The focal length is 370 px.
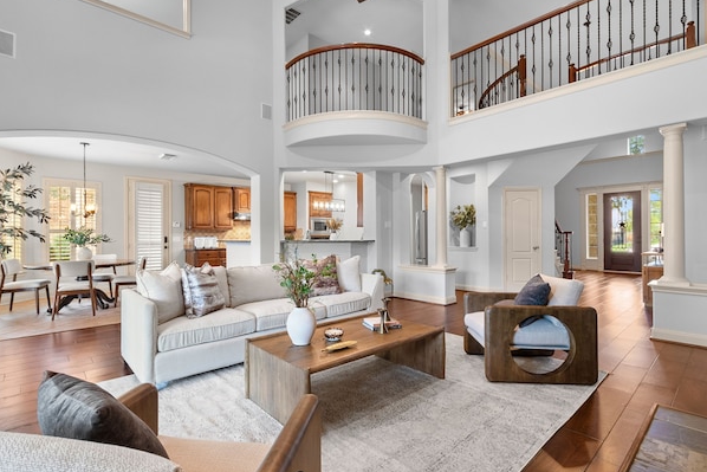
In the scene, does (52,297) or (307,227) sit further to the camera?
(307,227)

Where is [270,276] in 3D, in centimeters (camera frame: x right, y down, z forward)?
(-94, 45, 410)

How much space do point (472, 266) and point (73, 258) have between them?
7.87 metres

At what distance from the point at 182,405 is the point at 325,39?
7.47m

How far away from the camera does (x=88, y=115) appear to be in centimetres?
409

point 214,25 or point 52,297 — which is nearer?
point 214,25

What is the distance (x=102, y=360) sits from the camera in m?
3.46

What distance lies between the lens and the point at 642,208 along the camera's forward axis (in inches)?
389

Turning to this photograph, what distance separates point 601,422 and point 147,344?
319 centimetres

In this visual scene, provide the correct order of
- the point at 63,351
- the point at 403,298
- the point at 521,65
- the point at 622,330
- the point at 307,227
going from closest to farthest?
the point at 63,351 < the point at 622,330 < the point at 521,65 < the point at 403,298 < the point at 307,227

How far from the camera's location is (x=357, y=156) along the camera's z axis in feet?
20.0

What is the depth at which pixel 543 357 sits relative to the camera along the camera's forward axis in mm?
3501

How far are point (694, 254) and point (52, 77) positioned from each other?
310 inches

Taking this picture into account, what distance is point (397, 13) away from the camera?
22.8ft

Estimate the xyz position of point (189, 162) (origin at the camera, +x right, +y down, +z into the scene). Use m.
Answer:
(-3.35, -1.50, 7.43)

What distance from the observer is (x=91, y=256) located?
5724mm

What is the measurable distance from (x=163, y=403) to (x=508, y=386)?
256 centimetres

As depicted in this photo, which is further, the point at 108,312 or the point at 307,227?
the point at 307,227

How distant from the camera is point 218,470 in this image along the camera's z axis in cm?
119

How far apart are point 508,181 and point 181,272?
6151 millimetres

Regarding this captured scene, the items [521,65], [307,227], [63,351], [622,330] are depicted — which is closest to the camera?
[63,351]

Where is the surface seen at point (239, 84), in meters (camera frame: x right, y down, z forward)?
(-1.72, -2.28, 5.49)

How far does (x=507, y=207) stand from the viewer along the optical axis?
732cm
